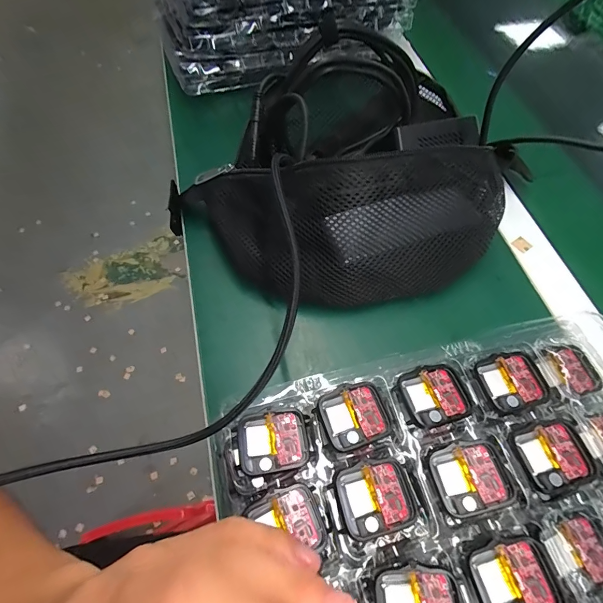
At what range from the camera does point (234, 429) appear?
9.15 inches

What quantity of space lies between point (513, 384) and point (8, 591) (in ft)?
1.049

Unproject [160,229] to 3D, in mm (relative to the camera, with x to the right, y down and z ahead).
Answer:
(-471, -241, 1196)

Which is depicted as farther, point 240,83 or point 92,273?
point 92,273

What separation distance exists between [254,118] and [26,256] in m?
1.534

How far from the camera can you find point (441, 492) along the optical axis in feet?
0.701

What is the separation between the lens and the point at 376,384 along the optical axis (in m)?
0.241

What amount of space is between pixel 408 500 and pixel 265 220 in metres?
0.222

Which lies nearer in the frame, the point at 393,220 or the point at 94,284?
the point at 393,220

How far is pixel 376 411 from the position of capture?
0.235m

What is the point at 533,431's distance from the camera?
23.0 centimetres

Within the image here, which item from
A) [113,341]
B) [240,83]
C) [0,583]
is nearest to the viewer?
[0,583]

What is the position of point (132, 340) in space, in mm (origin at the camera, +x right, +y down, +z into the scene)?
(-477, 110, 1012)

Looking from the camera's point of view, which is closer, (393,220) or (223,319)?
(393,220)

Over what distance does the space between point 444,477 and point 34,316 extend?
3.928ft

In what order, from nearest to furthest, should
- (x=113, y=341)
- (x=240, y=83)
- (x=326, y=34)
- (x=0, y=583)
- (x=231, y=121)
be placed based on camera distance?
(x=0, y=583) → (x=326, y=34) → (x=240, y=83) → (x=231, y=121) → (x=113, y=341)

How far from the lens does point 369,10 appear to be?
424 millimetres

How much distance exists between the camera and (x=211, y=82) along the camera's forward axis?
435mm

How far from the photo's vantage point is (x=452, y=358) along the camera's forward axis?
0.824 ft

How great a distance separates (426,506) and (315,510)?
0.066 m

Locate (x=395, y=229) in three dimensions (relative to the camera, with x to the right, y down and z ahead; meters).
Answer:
(0.072, -0.055, 0.274)

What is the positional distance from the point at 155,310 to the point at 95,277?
229 mm

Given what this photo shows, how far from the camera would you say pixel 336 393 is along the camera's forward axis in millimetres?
238
